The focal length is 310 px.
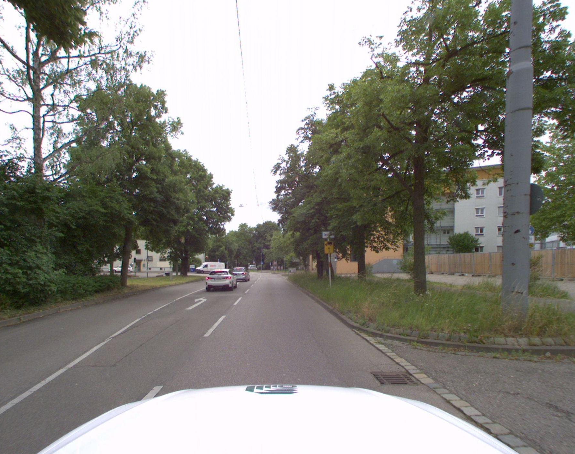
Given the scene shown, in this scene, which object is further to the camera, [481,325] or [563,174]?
[563,174]

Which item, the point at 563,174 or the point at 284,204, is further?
the point at 563,174

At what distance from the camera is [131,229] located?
2111 centimetres

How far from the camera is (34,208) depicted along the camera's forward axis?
10.3 metres

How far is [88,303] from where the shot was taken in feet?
42.9

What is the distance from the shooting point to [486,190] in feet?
155

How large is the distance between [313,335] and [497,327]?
137 inches

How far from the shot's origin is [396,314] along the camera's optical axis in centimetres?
712

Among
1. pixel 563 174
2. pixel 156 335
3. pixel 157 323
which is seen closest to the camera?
pixel 156 335

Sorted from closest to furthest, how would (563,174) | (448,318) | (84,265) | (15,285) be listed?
(448,318)
(15,285)
(84,265)
(563,174)

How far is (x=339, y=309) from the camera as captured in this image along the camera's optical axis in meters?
9.70

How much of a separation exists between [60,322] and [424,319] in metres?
9.83

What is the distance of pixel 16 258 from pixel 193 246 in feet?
105

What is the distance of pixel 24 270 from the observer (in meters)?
9.76

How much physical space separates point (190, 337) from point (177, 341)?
0.32m

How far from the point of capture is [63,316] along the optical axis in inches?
381

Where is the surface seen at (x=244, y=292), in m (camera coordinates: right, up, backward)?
(-2.77, -4.04, -19.14)

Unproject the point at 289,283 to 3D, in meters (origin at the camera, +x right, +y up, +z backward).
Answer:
(0.05, -5.31, -29.41)

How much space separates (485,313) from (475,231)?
46990mm

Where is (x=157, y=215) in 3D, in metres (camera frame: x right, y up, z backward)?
(-8.14, 0.64, -19.21)

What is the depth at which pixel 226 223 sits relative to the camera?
137ft

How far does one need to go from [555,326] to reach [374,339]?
9.95 feet

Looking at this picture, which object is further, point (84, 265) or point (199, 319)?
point (84, 265)
